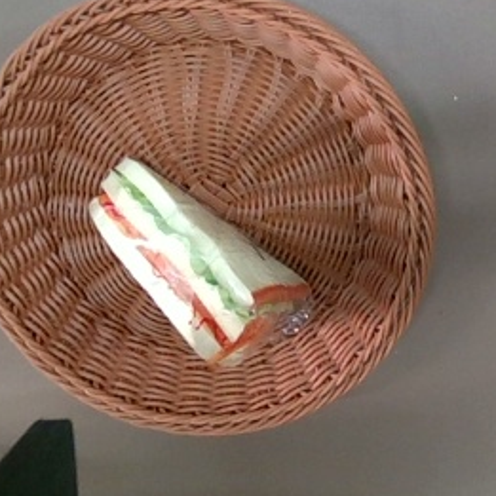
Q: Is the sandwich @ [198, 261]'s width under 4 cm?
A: No
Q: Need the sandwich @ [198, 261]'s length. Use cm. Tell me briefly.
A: Estimated 14.1 cm.
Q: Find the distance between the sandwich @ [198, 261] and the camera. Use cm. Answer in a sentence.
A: The depth is 41.5 cm.
